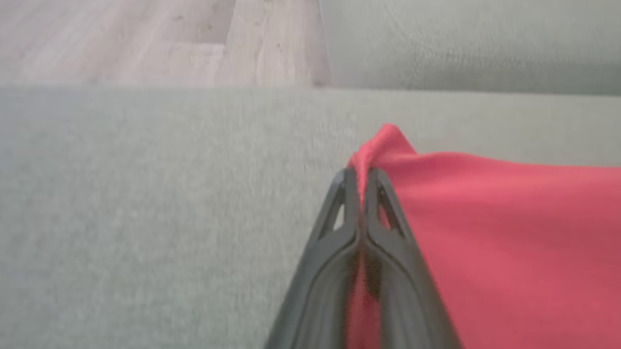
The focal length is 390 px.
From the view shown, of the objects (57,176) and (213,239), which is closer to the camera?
(213,239)

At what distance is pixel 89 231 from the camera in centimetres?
17.4

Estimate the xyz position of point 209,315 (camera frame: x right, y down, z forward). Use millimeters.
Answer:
(-36, 51, 148)

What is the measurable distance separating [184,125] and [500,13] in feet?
1.340

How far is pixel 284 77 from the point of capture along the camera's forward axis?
0.953m

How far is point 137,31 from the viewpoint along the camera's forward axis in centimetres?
106.6

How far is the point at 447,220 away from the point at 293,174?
0.270 ft

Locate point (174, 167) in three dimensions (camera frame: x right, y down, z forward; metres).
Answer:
(-0.067, -0.004, 0.201)

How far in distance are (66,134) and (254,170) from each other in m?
0.103

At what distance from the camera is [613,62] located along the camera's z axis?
1.375 ft

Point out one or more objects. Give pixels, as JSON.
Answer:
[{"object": "red jersey", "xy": [604, 259]}]

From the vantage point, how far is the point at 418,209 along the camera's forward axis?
0.151m

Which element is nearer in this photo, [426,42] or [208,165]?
[208,165]

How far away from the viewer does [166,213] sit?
18.0cm

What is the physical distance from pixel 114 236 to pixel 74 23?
1145mm

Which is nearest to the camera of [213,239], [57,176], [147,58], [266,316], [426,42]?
[266,316]

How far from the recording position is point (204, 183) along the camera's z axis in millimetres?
194

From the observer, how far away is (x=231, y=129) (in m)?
0.224
